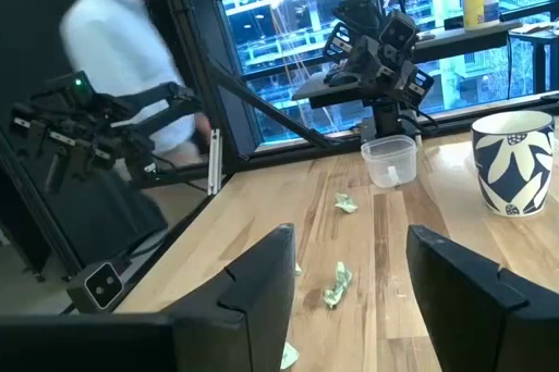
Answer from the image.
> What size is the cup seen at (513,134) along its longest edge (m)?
Measured end to end, the cup seen at (513,134) is approximately 0.121m.
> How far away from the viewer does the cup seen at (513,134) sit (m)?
From where the picture was taken, the cup seen at (513,134) is about 0.367m away.
